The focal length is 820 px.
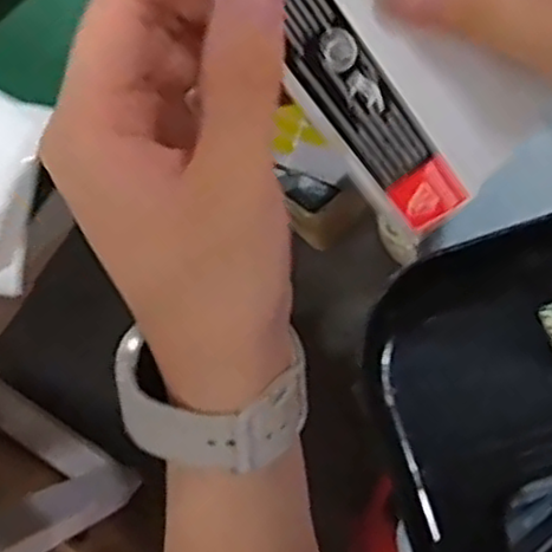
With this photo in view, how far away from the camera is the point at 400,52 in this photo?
0.237 m

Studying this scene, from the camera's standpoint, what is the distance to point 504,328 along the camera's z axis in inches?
20.54

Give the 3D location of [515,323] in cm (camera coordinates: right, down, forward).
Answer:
(15.5, 3.1, 52.1)

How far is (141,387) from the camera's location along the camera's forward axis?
0.254m

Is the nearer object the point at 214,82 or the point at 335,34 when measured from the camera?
the point at 214,82

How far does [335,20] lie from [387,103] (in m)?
0.031

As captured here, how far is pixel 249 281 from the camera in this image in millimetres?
223

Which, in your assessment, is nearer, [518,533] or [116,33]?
[116,33]

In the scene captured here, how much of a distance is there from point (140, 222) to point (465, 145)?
108mm

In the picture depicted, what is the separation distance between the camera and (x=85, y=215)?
8.76 inches

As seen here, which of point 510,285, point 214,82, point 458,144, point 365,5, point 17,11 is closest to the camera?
point 214,82

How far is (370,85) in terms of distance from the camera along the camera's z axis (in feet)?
0.787

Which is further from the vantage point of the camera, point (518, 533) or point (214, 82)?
point (518, 533)

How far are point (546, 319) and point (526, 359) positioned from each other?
4.6 centimetres

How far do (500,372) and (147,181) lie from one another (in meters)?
0.367

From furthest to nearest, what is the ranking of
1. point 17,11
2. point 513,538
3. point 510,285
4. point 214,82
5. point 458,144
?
point 510,285
point 513,538
point 17,11
point 458,144
point 214,82

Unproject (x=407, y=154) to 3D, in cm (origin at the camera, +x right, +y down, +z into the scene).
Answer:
(4.2, -3.9, 25.6)

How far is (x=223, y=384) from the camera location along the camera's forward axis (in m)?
0.238

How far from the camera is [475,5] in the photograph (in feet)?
0.735

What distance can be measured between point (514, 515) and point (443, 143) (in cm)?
28.8

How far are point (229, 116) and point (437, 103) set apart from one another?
74 millimetres

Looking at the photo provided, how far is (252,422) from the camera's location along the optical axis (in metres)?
0.241

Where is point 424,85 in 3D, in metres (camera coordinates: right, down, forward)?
(0.045, -0.058, 0.243)
